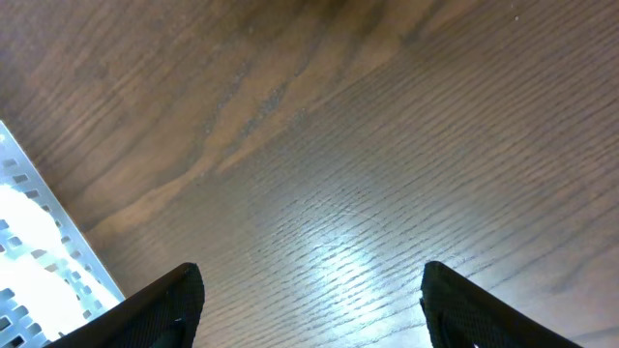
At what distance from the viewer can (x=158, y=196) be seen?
228 millimetres

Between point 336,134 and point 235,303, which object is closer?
point 336,134

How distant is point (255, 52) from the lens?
19.1 cm

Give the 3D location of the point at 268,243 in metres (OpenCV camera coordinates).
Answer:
(-0.027, 0.050, 0.222)

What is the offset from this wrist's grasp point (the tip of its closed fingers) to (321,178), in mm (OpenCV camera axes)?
(10, -31, 109)

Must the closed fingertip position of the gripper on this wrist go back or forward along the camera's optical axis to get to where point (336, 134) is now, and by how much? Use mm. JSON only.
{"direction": "forward", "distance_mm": 101}

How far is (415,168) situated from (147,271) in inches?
8.52

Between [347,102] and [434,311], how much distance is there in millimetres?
131

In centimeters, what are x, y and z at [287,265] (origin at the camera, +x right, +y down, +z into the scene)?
(-1.4, 6.6, 22.4)

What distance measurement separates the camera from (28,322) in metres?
0.213

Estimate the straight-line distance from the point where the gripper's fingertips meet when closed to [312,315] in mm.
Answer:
154

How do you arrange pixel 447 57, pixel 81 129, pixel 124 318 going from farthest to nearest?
pixel 81 129, pixel 447 57, pixel 124 318

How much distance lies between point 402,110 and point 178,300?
0.507 ft

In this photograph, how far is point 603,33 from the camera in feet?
0.523

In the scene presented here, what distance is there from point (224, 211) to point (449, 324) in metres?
0.171

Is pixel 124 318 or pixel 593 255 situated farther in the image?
pixel 593 255

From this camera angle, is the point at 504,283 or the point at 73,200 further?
the point at 73,200

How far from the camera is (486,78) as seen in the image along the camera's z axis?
6.83 inches

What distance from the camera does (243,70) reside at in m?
0.195

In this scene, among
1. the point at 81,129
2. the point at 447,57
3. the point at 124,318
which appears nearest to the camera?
the point at 124,318

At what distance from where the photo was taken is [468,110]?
0.179 metres

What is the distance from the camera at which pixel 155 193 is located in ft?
0.748

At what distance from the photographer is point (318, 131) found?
7.74 inches

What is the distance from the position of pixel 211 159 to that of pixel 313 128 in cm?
7.4

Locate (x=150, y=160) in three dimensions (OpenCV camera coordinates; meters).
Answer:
(-0.111, -0.008, 0.222)

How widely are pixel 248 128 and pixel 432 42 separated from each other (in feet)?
0.395

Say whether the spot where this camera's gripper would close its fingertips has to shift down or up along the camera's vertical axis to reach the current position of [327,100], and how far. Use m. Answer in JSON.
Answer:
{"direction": "up", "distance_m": 0.079}
